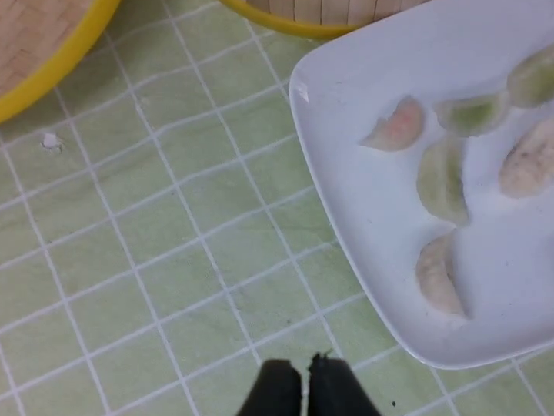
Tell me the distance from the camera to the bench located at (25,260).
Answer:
Looks like 45.8 centimetres.
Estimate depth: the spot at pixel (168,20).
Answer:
50.8 centimetres.
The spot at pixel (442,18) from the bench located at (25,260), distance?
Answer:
Close to 32.4 centimetres.
